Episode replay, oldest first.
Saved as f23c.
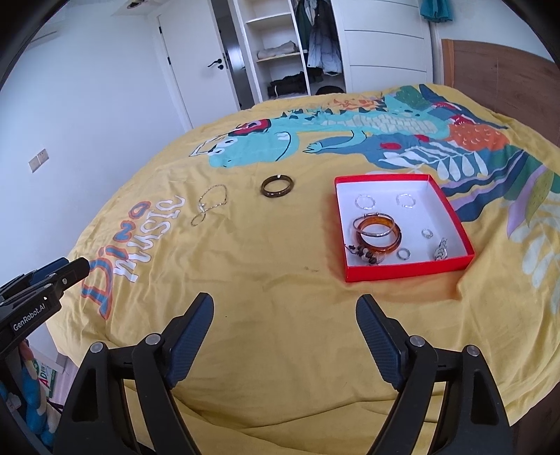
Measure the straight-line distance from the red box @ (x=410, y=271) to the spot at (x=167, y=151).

1.176 m

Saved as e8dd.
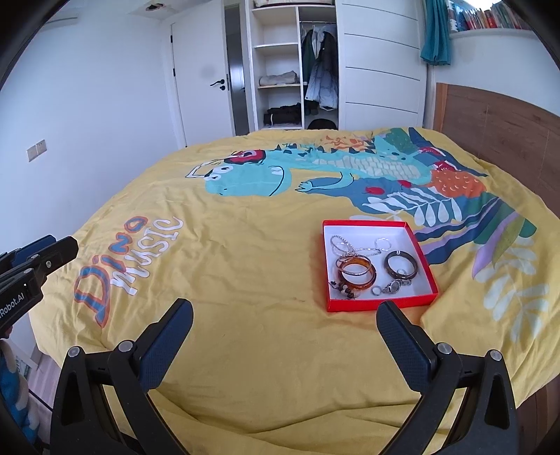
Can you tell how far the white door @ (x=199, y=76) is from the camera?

1.587 m

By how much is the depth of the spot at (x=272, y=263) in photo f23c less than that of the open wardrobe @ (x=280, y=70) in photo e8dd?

1.284 m

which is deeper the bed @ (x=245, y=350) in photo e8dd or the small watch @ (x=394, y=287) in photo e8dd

the small watch

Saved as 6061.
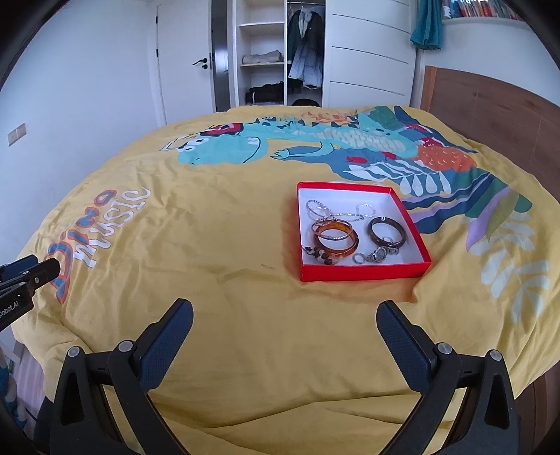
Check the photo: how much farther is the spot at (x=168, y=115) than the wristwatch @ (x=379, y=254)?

1.580 m

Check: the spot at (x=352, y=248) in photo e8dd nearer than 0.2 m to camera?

no

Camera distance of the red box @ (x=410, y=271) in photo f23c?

0.255 m

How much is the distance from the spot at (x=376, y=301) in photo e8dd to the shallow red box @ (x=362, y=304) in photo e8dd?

0.021 m

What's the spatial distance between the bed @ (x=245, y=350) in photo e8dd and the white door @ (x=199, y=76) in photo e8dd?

2.345 m

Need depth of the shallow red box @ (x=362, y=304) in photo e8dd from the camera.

0.319 m

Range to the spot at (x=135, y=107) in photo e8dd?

1.435 m

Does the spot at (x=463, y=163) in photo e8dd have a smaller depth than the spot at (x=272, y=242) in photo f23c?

no

